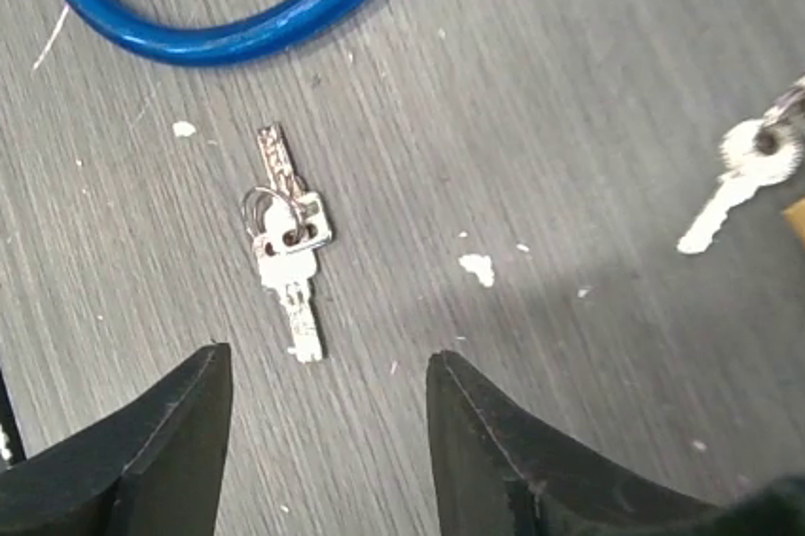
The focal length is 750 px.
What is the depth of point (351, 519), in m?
0.219
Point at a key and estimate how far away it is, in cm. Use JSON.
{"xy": [286, 271], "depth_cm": 22.4}
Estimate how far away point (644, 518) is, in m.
0.066
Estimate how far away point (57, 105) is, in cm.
26.4
